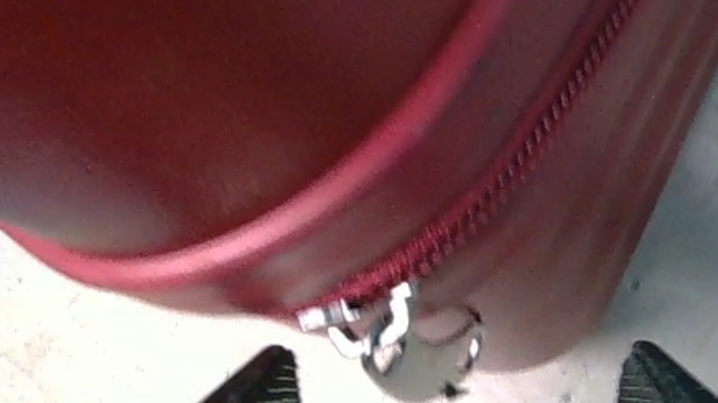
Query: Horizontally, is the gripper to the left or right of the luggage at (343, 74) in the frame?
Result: right
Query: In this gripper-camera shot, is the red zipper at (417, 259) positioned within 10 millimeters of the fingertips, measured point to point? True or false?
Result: false
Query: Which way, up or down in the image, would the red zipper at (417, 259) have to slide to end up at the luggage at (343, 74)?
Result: up
